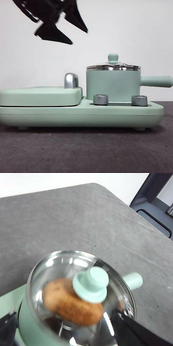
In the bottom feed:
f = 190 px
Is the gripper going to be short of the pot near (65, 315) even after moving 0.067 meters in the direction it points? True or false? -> true
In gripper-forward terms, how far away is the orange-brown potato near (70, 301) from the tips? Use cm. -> 11.4
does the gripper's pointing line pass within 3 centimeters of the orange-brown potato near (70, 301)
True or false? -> false
